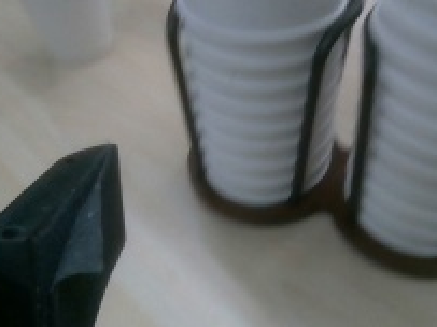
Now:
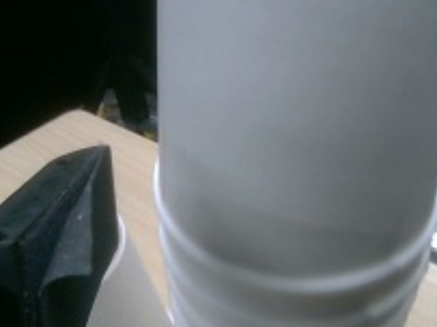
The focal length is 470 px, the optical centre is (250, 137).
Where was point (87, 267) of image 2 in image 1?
on the gripper
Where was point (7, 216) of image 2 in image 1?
on the gripper
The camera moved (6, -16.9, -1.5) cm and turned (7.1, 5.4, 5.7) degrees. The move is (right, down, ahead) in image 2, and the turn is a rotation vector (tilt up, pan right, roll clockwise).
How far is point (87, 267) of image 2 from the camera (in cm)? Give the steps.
Same point in image 1: it moves with the camera, so can't triangulate
Depth ≈ 7.6 cm
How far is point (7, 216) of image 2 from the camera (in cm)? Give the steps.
Same point in image 1: it moves with the camera, so can't triangulate
Depth ≈ 6.8 cm
